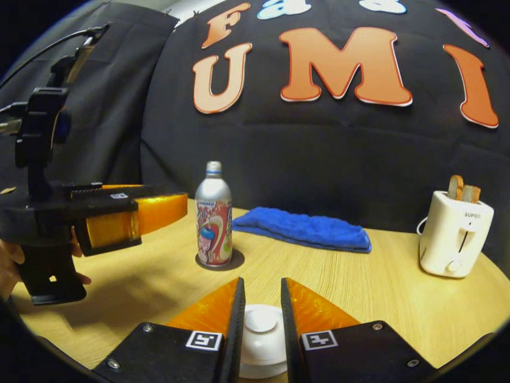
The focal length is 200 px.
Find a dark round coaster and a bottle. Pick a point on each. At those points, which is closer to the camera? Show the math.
Dark round coaster: pixel (237, 258), depth ≈ 38.1 cm
Bottle: pixel (212, 195), depth ≈ 30.8 cm
Compare the depths: 30.8 < 38.1
Closer to the camera: bottle
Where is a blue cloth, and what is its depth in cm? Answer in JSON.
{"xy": [324, 233], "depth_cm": 46.3}
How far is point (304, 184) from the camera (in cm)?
58.8
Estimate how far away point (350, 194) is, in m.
0.524
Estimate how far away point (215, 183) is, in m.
0.312
